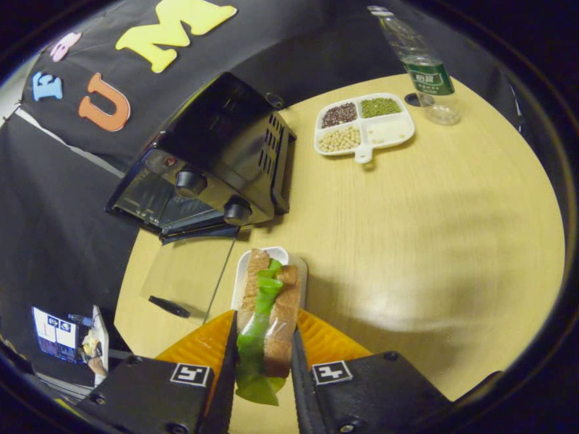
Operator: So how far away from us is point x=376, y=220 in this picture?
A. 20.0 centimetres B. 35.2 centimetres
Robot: A
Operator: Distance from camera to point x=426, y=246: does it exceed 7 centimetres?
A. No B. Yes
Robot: B
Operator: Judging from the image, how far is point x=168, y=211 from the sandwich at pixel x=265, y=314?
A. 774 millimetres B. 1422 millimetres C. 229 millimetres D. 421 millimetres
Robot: D
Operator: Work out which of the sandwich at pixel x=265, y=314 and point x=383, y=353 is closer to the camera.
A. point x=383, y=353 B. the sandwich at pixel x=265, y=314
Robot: A
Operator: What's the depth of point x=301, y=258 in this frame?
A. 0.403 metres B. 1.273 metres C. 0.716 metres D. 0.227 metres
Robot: D
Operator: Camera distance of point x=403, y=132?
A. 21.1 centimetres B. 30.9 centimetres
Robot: A
